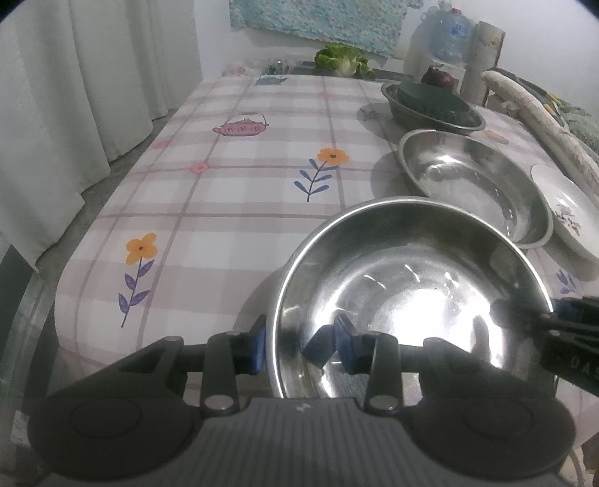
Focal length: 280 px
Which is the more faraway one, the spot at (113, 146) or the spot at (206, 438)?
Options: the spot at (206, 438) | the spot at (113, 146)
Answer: the spot at (113, 146)
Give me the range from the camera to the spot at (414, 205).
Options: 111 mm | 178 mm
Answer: 178 mm
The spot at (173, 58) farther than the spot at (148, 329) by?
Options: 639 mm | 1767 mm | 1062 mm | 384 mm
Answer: 1062 mm
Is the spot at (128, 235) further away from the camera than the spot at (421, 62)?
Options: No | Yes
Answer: No
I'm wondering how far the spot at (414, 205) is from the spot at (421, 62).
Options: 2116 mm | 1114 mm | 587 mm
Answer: 2116 mm
